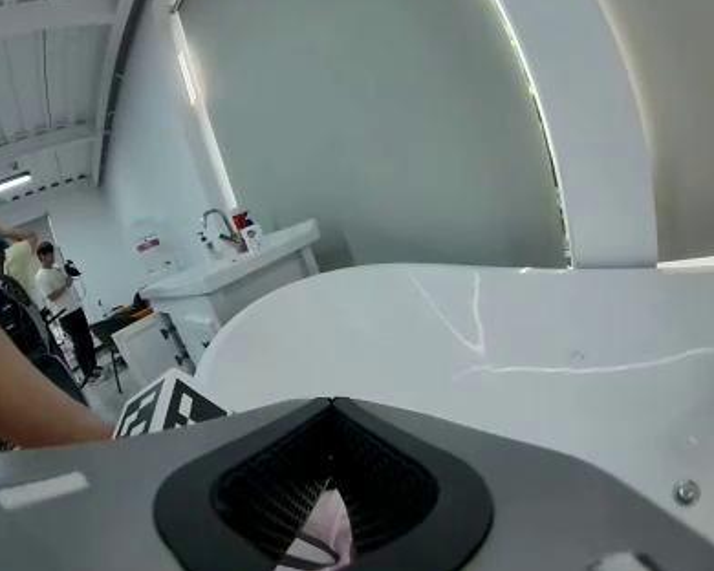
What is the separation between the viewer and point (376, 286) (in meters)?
0.822

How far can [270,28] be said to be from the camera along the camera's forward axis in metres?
0.893

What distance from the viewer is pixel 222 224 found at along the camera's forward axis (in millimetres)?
1274

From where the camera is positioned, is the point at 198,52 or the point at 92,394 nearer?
the point at 198,52

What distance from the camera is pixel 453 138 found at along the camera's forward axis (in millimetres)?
782

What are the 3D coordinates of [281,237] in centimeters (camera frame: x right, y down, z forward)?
(-29.0, -18.5, 101.4)

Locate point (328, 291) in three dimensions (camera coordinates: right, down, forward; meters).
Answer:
(-0.083, 0.019, 0.804)

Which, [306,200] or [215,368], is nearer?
[215,368]

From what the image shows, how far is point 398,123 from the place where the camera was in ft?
2.786

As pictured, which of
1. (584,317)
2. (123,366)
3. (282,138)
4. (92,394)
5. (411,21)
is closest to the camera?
(584,317)

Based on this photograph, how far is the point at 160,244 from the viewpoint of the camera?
197.1cm

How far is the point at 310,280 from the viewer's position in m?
0.812

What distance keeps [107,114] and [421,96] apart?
3277mm

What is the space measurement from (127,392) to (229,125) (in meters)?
2.311

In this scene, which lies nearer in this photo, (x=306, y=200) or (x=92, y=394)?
(x=306, y=200)

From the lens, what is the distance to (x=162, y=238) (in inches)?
77.98

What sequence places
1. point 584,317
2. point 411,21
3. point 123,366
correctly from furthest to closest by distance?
point 123,366 > point 411,21 > point 584,317

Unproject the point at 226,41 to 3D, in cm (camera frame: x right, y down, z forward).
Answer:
(-66.8, -127.3, 103.2)

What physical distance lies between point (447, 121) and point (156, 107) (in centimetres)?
194.8

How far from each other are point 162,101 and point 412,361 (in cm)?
212.6

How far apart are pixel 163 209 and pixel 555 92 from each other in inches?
97.74

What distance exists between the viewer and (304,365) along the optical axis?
27.20 inches

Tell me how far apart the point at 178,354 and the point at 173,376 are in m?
1.521
